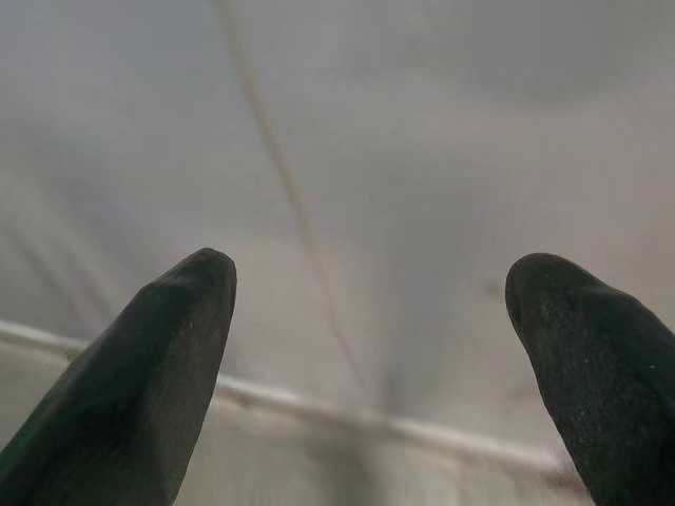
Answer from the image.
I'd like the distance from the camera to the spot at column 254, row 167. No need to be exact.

It's 26 centimetres away.

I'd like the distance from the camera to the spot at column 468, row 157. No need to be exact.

It's 21 centimetres away.

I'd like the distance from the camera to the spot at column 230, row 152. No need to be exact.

It's 25 centimetres away.

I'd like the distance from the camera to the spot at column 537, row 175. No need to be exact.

It's 20 centimetres away.

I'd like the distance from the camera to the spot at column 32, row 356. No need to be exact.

It's 89 centimetres away.

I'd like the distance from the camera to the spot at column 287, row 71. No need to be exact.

It's 20 centimetres away.

